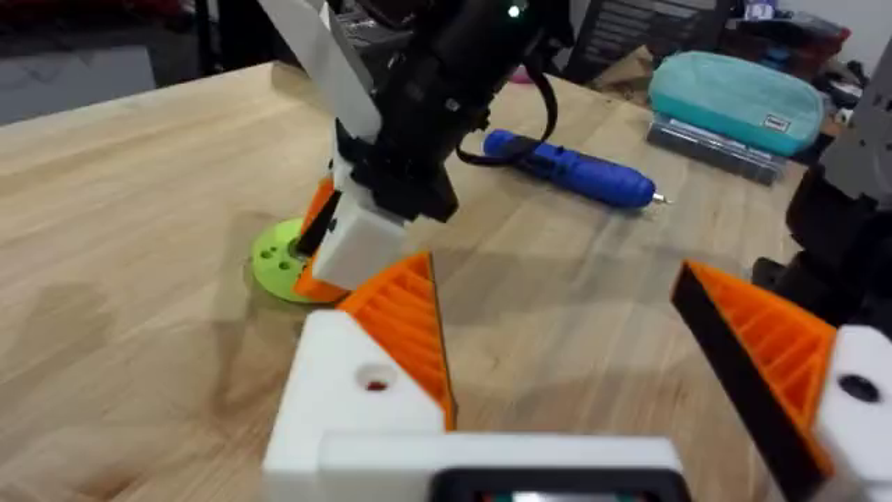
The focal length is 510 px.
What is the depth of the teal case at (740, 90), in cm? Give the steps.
Real size ≈ 11.1 cm
Endpoints: (725, 135), (750, 63)
Size in the image = sqrt((750 - 725)^2 + (135 - 63)^2) = 76 px
Depth = focal length * real size / size in the image = 510 * 11.1 / 76 = 74.5 cm
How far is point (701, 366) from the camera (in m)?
0.409
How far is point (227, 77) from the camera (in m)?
0.687
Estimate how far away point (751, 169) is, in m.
0.726
